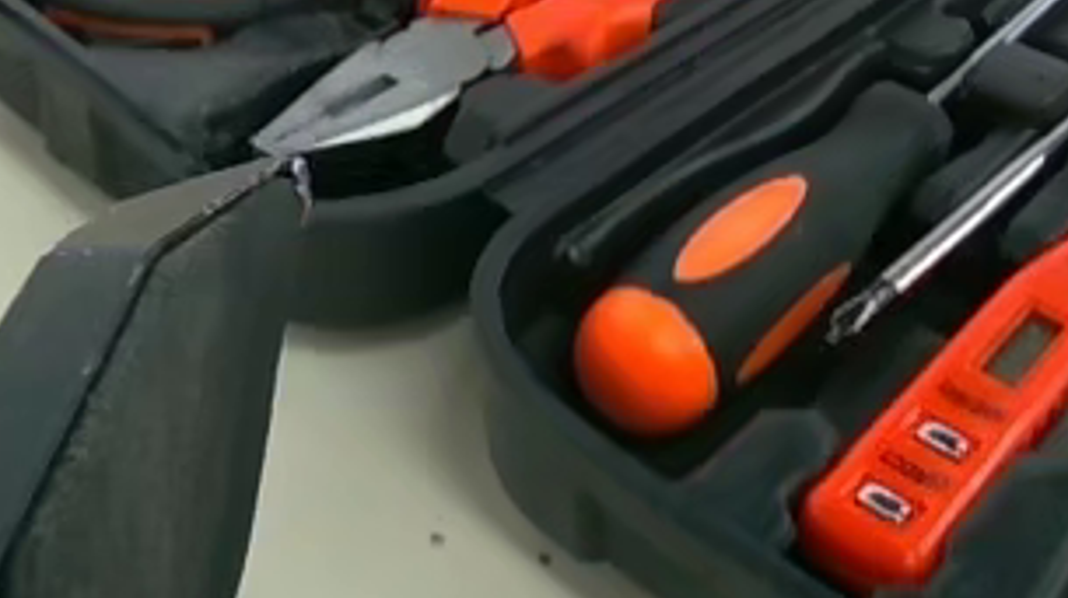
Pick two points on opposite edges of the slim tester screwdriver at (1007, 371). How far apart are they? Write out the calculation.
Real span ≈ 1.8 cm
Opposite edges: (961, 329), (1057, 416)
Apparent span = √((1057 - 961)² + (416 - 329)²) = 130 px
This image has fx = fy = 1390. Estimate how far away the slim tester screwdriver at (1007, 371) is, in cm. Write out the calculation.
Depth = focal length × real span / apparent span = 1390 × 1.8 / 130 = 19.2 cm
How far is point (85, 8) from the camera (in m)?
0.24
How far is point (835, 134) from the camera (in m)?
0.23
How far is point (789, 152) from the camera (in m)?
0.24
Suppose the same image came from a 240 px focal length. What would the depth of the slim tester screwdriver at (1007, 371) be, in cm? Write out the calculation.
Depth = focal length × real span / apparent span = 240 × 1.8 / 130 = 3.3 cm
